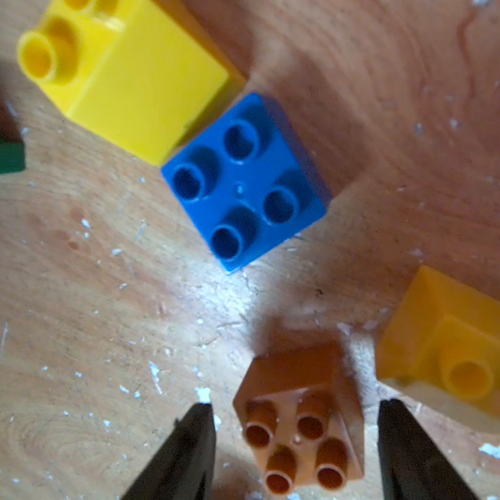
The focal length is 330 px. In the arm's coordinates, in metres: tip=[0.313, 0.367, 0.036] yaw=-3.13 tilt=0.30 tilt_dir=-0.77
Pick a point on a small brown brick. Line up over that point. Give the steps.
Small brown brick: pixel (302, 418)
Where the gripper would land: (297, 419)
Offset right in the image ~ 0.002 m
Offset up in the image ~ 0.002 m
Image right, in the arm's axes = (cos(yaw), sin(yaw)) = (cos(-3.13), sin(-3.13)) = (-1.000, -0.012)
Image up, in the arm's axes = (-sin(yaw), cos(yaw)) = (0.012, -1.000)
Move = offset right * image right + offset up * image up = 0.002 * (-1.000, -0.012) + 0.002 * (0.012, -1.000) = (-0.002, -0.002) m
New position = tip + move = (0.313, 0.367) + (-0.002, -0.002) = (0.311, 0.365) m
Length of the move = sqrt((-0.002)**2 + (-0.002)**2) = 0.003 m
Lined up before the move (within 0.02 m)? 0.003 < 0.02, so yes
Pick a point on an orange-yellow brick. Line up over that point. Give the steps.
Orange-yellow brick: pixel (476, 368)
Where the gripper would land: (297, 419)
Offset right in the image ~ 0.041 m
Offset up in the image ~ 0.030 m
Image right, in the arm's axes = (cos(yaw), sin(yaw)) = (cos(-3.13), sin(-3.13)) = (-1.000, -0.012)
Image up, in the arm's axes = (-sin(yaw), cos(yaw)) = (0.012, -1.000)
Move = offset right * image right + offset up * image up = 0.041 * (-1.000, -0.012) + 0.030 * (0.012, -1.000) = (-0.041, -0.030) m
New position = tip + move = (0.313, 0.367) + (-0.041, -0.030) = (0.272, 0.337) m
Length of the move = sqrt((-0.041)**2 + (-0.030)**2) = 0.051 m
Lined up before the move (within 0.02 m)? 0.051 >= 0.02, so no
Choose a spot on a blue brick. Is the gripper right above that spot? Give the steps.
Blue brick: pixel (245, 183)
Where the gripper would land: (297, 419)
Offset right in the image ~ -0.012 m
Offset up in the image ~ 0.063 m
Image right, in the arm's axes = (cos(yaw), sin(yaw)) = (cos(-3.13), sin(-3.13)) = (-1.000, -0.012)
Image up, in the arm's axes = (-sin(yaw), cos(yaw)) = (0.012, -1.000)
Move = offset right * image right + offset up * image up = -0.012 * (-1.000, -0.012) + 0.063 * (0.012, -1.000) = (0.013, -0.063) m
New position = tip + move = (0.313, 0.367) + (0.013, -0.063) = (0.326, 0.304) m
Length of the move = sqrt(0.013**2 + (-0.063)**2) = 0.064 m
Lined up (within 0.02 m)? 0.064 >= 0.02, so no
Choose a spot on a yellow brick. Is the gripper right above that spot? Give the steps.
Yellow brick: pixel (122, 57)
Where the gripper would land: (297, 419)
Offset right in the image ~ -0.038 m
Offset up in the image ~ 0.088 m
Image right, in the arm's axes = (cos(yaw), sin(yaw)) = (cos(-3.13), sin(-3.13)) = (-1.000, -0.012)
Image up, in the arm's axes = (-sin(yaw), cos(yaw)) = (0.012, -1.000)
Move = offset right * image right + offset up * image up = -0.038 * (-1.000, -0.012) + 0.088 * (0.012, -1.000) = (0.039, -0.088) m
New position = tip + move = (0.313, 0.367) + (0.039, -0.088) = (0.352, 0.279) m
Length of the move = sqrt(0.039**2 + (-0.088)**2) = 0.096 m
Lined up (within 0.02 m)? 0.096 >= 0.02, so no
